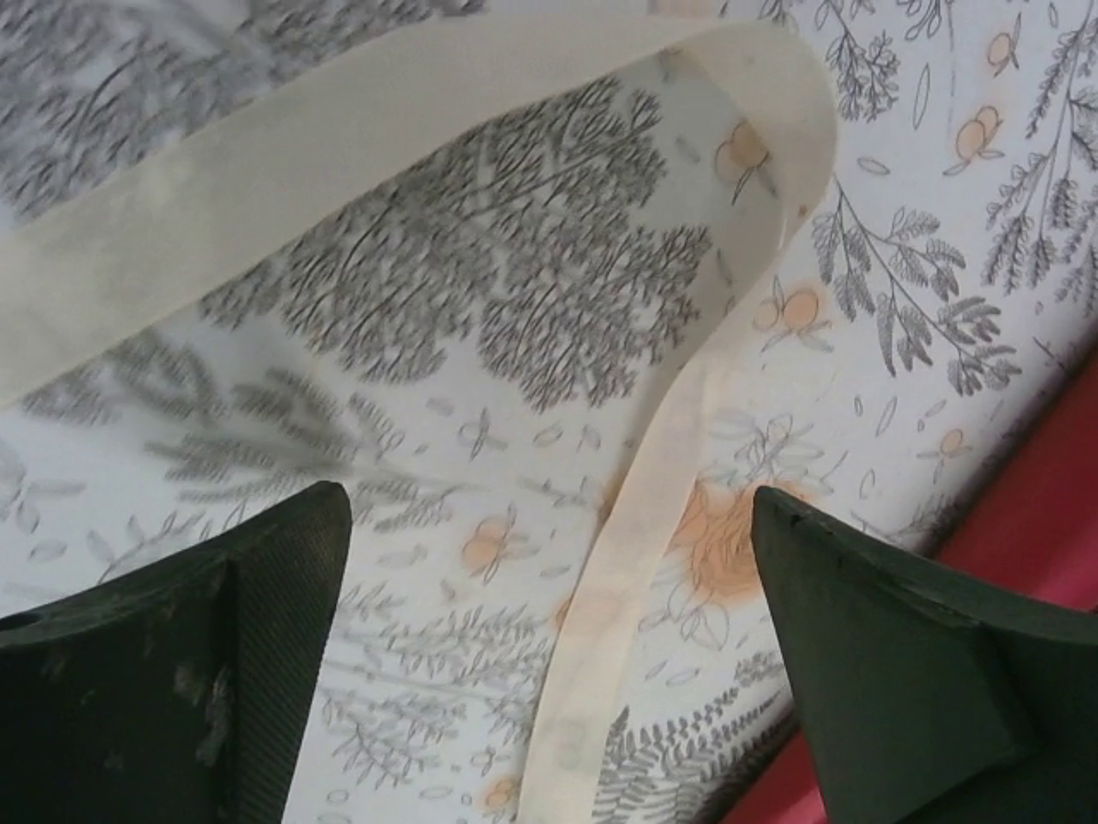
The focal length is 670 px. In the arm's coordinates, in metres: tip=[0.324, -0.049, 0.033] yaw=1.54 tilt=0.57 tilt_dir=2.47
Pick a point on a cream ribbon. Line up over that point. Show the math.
Cream ribbon: at (343, 136)
Going straight down, the gripper lands at: (514, 450)
Gap right in the image ≈ -0.032 m
Gap up in the image ≈ 0.075 m
Image right, in the arm's axes = (cos(yaw), sin(yaw)) = (cos(1.54), sin(1.54)) = (0.031, 1.000)
Image up, in the arm's axes = (-sin(yaw), cos(yaw)) = (-1.000, 0.031)
Move = gap right · image right + gap up · image up = -0.032 · (0.031, 1.000) + 0.075 · (-1.000, 0.031) = (-0.076, -0.030) m
Target = tip + move = (0.324, -0.049) + (-0.076, -0.030) = (0.248, -0.079) m
Length of the move = √((-0.076)² + (-0.030)²) = 0.082 m
Lined up already (within 0.02 m)? 0.082 ≥ 0.02, so no
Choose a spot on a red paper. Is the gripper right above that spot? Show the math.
Red paper: at (1045, 496)
Going straight down, the gripper lands at: (514, 450)
Gap right in the image ≈ 0.164 m
Gap up in the image ≈ -0.032 m
Image right, in the arm's axes = (cos(yaw), sin(yaw)) = (cos(1.54), sin(1.54)) = (0.031, 1.000)
Image up, in the arm's axes = (-sin(yaw), cos(yaw)) = (-1.000, 0.031)
Move = gap right · image right + gap up · image up = 0.164 · (0.031, 1.000) + (-0.032) · (-1.000, 0.031) = (0.037, 0.163) m
Target = tip + move = (0.324, -0.049) + (0.037, 0.163) = (0.361, 0.114) m
Length of the move = √(0.037² + 0.163²) = 0.167 m
Lined up (within 0.02 m)? 0.167 ≥ 0.02, so no
